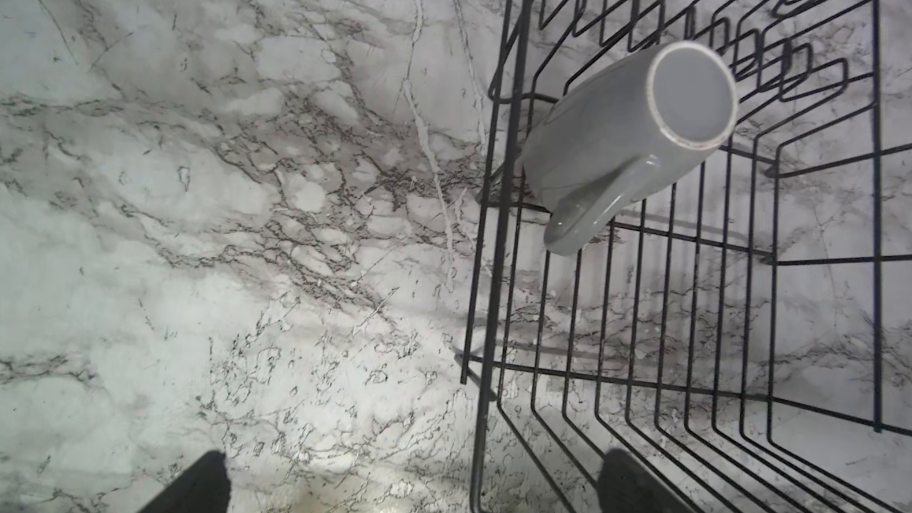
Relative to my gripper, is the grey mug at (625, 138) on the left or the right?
To line up with the grey mug at (625, 138), the gripper must shift right.
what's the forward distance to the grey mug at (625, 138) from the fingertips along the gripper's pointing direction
Counting only the direction the gripper points, the grey mug at (625, 138) is ahead of the jaw tips by 136 mm.
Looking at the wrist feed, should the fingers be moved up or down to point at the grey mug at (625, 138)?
In the wrist camera image, pointing straight at the grey mug at (625, 138) requires the gripper to move up.
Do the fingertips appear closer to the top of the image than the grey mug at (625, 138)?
No.
